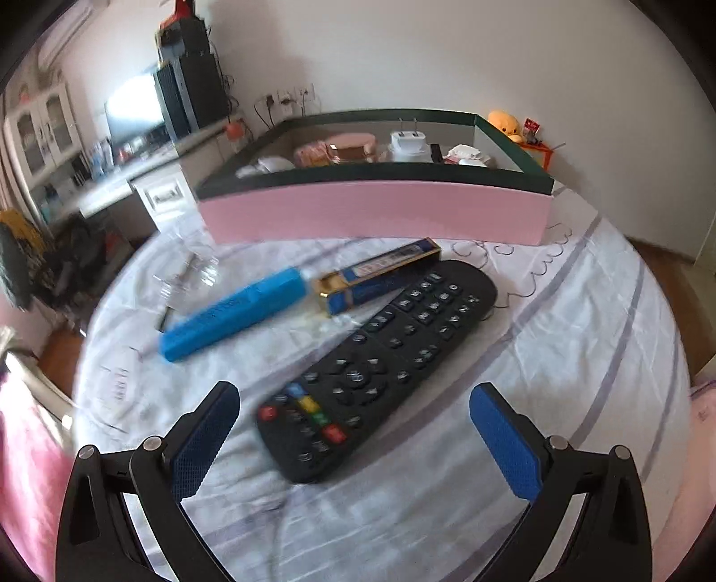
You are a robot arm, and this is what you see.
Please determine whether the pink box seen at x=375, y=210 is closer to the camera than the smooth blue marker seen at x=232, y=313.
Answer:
No
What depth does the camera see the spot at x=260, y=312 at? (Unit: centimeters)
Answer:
Somewhere near 15.4 centimeters.
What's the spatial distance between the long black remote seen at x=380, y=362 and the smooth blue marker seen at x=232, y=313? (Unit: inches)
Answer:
I'd say 3.5 inches.
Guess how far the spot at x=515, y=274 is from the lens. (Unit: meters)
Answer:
0.158 meters.
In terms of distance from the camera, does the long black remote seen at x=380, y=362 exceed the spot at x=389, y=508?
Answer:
Yes
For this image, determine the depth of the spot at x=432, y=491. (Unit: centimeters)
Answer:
About 8.8 centimeters.
